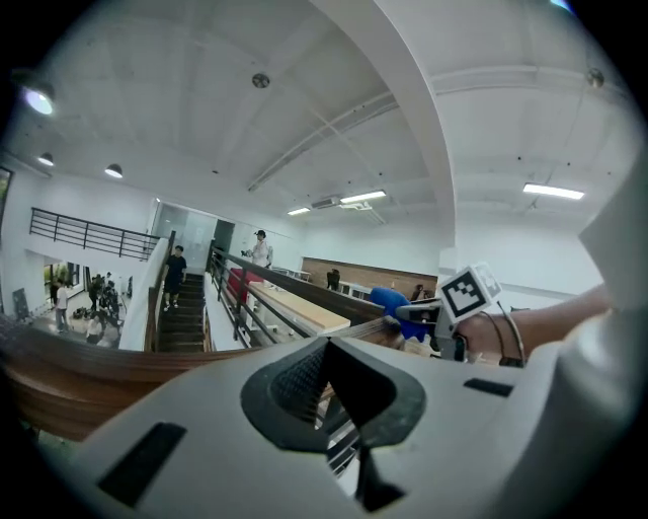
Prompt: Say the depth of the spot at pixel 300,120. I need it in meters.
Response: Approx. 2.14 m

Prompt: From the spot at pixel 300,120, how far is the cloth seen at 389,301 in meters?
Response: Approx. 3.22 m

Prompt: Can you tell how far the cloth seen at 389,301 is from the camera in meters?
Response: Approx. 0.34 m

